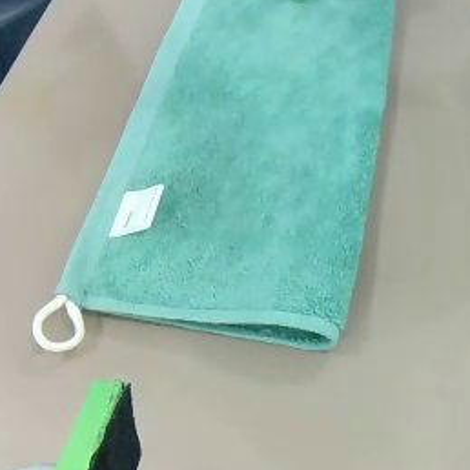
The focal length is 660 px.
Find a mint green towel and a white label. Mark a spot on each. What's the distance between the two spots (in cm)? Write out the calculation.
Mint green towel: at (255, 117), depth ~ 43.5 cm
White label: at (139, 206), depth ~ 39.5 cm
Difference across the image ~ 9.1 cm
Depth difference = 43.5 - 39.5 = 4.0 cm
Straight-line distance = sqrt(difference across the image**2 + depth difference**2) = sqrt(9.1**2 + 4.0**2) = 9.9 cm
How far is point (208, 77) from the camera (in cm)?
45.8
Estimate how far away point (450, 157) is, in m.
0.43
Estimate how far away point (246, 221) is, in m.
0.39
